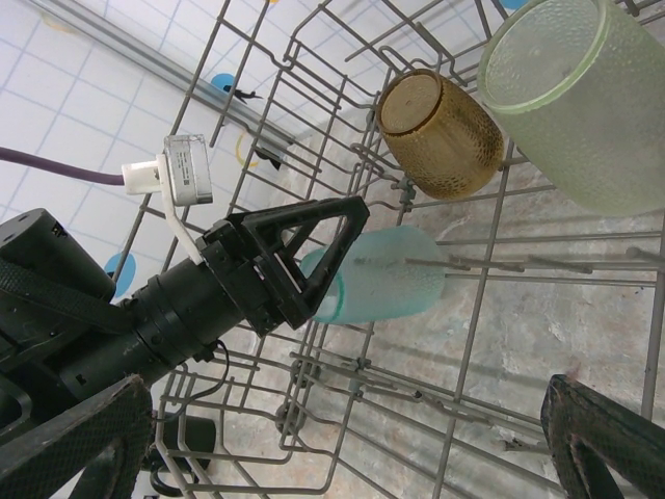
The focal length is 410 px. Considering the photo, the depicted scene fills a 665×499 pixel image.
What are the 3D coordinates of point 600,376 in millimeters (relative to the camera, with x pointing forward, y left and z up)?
(247, -162, -78)

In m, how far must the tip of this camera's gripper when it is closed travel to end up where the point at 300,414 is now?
0.367

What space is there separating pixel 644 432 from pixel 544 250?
267mm

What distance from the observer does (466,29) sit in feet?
1.539

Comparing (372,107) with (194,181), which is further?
(372,107)

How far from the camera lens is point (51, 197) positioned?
0.656 metres

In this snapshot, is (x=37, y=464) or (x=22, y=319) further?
(x=22, y=319)

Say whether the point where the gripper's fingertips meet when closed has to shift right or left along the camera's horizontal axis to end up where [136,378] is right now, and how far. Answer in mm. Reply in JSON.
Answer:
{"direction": "left", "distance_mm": 48}

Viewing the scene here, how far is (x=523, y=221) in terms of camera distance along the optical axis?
0.331 metres

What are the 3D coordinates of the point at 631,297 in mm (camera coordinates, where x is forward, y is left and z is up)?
(250, -183, -30)

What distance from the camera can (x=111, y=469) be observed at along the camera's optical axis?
8.2cm

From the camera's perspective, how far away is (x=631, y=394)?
0.232 meters

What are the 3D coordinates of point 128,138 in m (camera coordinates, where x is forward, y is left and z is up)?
(0.718, 0.370, 0.198)

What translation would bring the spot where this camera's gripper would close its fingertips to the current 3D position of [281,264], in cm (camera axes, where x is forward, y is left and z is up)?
(13.3, 3.3, 2.7)

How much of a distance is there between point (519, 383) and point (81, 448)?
0.281 m

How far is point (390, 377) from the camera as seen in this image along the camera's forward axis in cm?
38.2

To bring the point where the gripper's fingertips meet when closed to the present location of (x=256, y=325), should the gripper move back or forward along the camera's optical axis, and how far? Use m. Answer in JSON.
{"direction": "forward", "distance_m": 0.145}

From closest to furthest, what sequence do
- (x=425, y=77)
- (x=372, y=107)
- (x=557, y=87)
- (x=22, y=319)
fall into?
1. (x=557, y=87)
2. (x=22, y=319)
3. (x=425, y=77)
4. (x=372, y=107)

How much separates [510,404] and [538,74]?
218mm

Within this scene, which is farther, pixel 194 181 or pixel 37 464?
pixel 194 181

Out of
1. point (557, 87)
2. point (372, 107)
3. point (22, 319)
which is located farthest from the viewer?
point (372, 107)

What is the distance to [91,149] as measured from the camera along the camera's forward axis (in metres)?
0.686

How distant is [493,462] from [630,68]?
0.818 feet

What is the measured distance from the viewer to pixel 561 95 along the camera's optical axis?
163 mm

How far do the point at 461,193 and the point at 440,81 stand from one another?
8.5cm

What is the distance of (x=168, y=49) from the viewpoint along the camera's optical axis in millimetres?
697

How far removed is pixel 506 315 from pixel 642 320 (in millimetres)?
89
